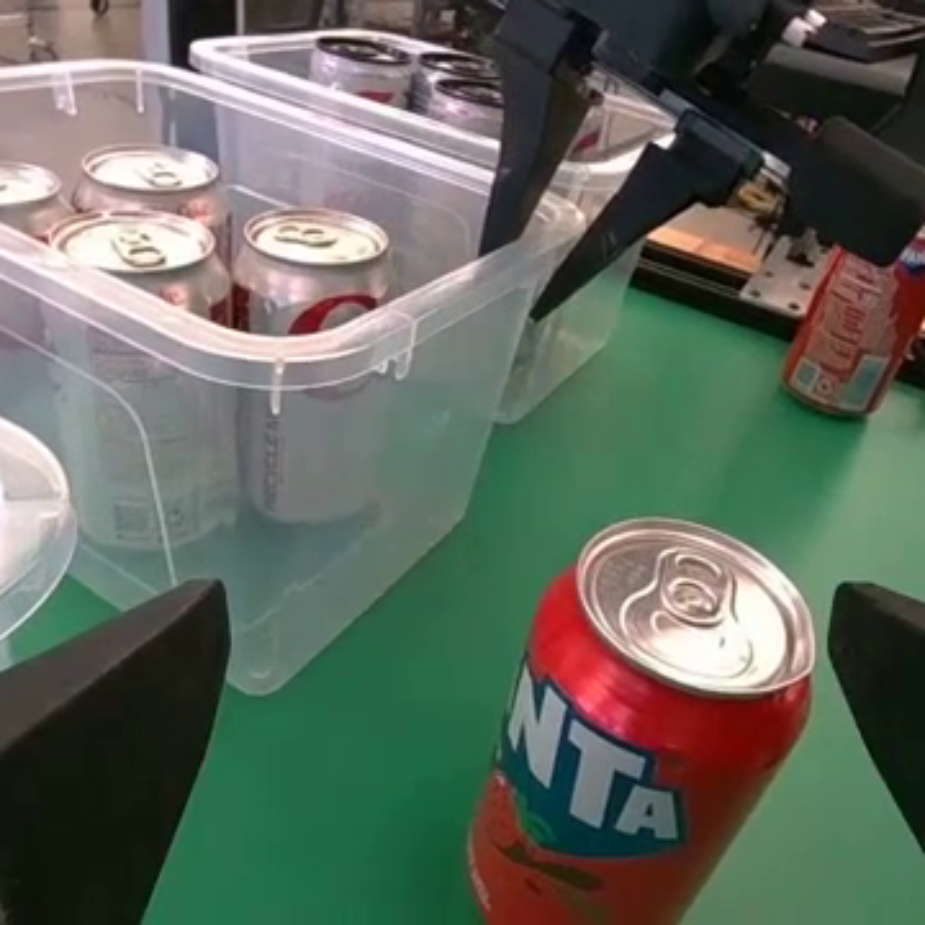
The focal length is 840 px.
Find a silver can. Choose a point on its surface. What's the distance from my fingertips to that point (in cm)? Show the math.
Where the fingertips would meet: pixel (536, 616), depth ≈ 11.0 cm
Silver can: pixel (152, 178), depth ≈ 32.9 cm
Ahead = object depth - fingertip depth = 32.9 - 11.0 = 21.9 cm
Right of the fingertips ≈ -13.2 cm
Down from the fingertips ≈ -13.5 cm
Total distance = √(ahead² + right² + down²) = √(21.9² + (-13.2)² + (-13.5)²) = 28.9 cm
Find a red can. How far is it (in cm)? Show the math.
Position in the image: (661, 702)
Edges: (513, 698), (771, 778)
Span in the image = √((771 - 513)² + (778 - 698)²) = 270 px
Physical span ≈ 5.8 cm
Distance = focal length · physical span / span in the image = 840 · 5.8 / 270 = 18.0 cm
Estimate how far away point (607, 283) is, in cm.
49.2
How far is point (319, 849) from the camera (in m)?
0.247
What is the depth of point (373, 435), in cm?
25.6
